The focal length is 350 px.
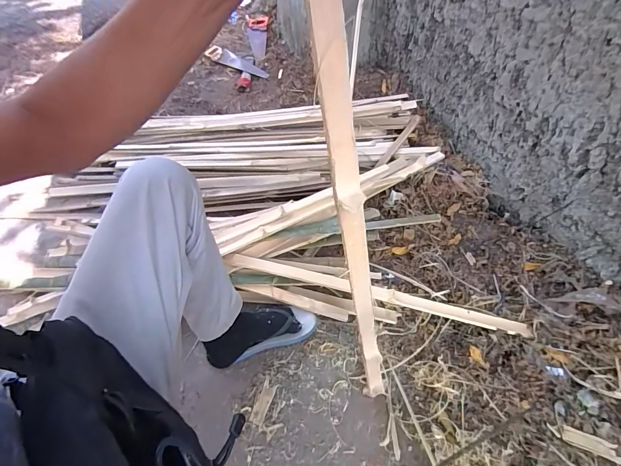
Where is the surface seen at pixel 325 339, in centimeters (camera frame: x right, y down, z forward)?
(3.5, 25.5, 83.8)

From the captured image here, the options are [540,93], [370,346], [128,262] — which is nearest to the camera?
[128,262]

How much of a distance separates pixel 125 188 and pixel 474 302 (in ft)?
2.525

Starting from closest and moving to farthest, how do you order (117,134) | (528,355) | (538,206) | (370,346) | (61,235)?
(117,134) < (370,346) < (528,355) < (538,206) < (61,235)

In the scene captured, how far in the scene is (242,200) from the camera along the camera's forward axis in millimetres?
1109

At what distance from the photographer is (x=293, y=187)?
43.65 inches

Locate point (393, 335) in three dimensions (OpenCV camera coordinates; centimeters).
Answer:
(19.8, 24.4, 83.9)

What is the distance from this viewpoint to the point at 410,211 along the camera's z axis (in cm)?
101.7

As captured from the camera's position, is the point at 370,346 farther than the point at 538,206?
No

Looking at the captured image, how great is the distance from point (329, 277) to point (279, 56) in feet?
4.046

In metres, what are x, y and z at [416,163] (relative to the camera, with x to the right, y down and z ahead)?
(0.326, -0.215, 1.083)

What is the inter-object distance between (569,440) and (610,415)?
92 mm

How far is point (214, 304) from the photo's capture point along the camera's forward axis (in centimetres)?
65.6

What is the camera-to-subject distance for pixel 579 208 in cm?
83.4

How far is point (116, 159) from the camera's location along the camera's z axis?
119.7 centimetres

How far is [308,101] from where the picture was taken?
1.382 m

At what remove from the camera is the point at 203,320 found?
679 mm

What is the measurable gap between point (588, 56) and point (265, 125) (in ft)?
2.963

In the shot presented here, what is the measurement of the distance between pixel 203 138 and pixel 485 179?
3.090 feet

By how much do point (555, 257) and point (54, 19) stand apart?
8.894 ft

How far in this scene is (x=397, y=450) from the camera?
70.3 centimetres

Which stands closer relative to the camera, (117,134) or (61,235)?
(117,134)

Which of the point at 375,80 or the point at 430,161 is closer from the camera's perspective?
the point at 430,161
